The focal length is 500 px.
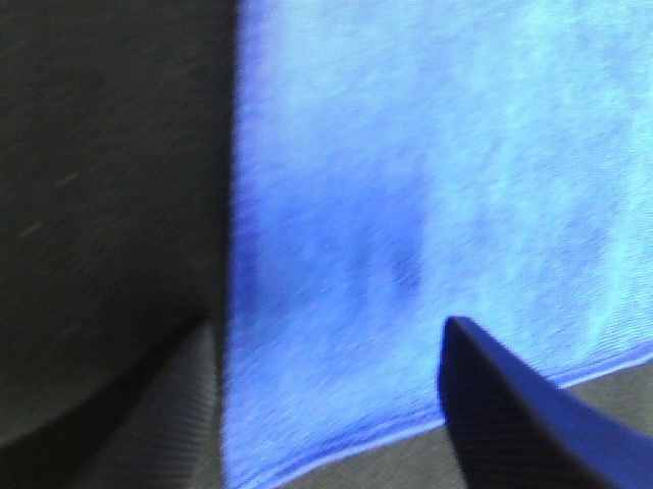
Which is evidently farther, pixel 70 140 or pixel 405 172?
pixel 405 172

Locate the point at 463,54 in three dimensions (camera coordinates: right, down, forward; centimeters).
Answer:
(3.5, -4.3, 12.8)

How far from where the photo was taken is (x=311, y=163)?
0.116 metres

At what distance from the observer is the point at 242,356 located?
123 millimetres

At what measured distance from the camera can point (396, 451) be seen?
158 millimetres

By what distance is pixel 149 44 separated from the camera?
0.094m

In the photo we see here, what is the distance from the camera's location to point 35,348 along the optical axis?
3.95 inches

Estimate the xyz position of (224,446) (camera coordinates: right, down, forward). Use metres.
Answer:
(-0.025, 0.056, 0.127)

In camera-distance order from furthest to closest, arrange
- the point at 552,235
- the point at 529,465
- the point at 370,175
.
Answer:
1. the point at 552,235
2. the point at 370,175
3. the point at 529,465

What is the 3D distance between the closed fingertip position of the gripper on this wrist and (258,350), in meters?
0.017

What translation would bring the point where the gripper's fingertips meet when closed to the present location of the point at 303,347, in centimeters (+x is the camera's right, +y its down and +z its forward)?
(-0.5, 0.1, 0.9)

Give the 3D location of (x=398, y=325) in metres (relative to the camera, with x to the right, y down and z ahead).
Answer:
(0.021, 0.029, 0.143)

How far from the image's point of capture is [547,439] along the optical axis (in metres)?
0.071

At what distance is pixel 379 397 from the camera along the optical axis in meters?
0.147

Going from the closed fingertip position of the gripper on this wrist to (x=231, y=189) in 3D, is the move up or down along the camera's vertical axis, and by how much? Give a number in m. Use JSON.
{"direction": "up", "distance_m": 0.039}

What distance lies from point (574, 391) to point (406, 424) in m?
0.082

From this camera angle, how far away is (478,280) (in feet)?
0.505

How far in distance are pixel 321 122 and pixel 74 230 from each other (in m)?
0.056

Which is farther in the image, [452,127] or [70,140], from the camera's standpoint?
[452,127]

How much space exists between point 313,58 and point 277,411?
0.088 m

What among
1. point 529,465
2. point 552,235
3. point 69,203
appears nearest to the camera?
point 529,465

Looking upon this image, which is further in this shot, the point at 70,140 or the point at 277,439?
the point at 277,439

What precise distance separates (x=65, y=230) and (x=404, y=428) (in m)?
0.113

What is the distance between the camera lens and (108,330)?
4.18 inches

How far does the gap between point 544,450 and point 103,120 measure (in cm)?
9.1

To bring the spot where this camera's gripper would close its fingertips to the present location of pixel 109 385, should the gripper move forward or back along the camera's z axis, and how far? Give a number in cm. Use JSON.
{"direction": "back", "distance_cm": 3.4}
